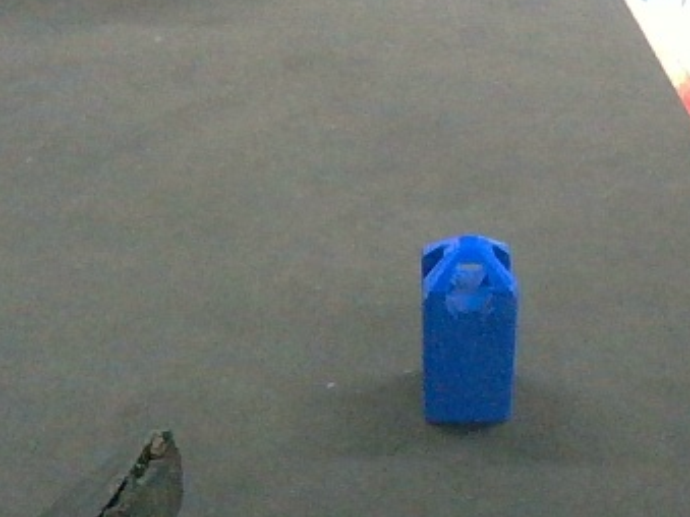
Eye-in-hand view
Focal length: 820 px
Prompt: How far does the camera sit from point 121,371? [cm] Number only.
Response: 47.7

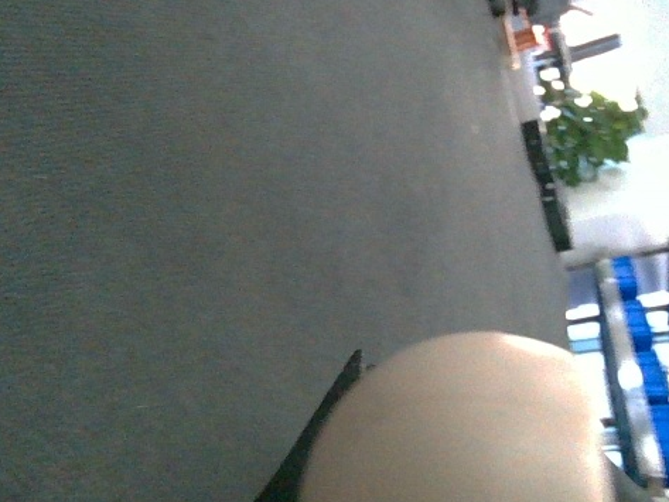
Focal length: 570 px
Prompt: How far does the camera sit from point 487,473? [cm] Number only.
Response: 6.6

